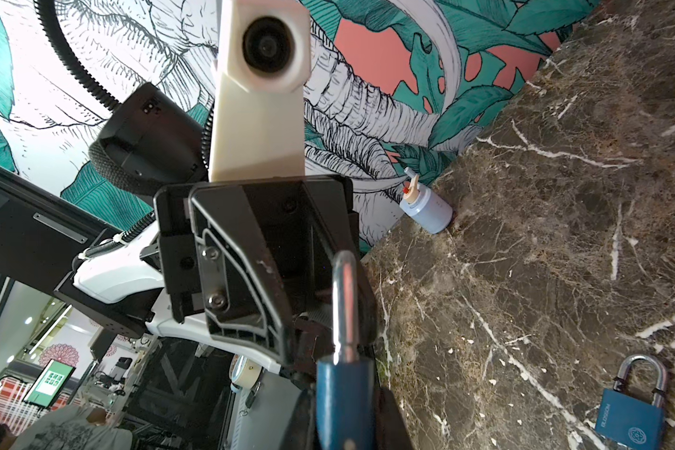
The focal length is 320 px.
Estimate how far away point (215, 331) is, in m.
0.142
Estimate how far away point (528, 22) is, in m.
0.587
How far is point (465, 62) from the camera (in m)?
0.610
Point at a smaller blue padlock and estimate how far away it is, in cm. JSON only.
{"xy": [631, 420], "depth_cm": 24.7}
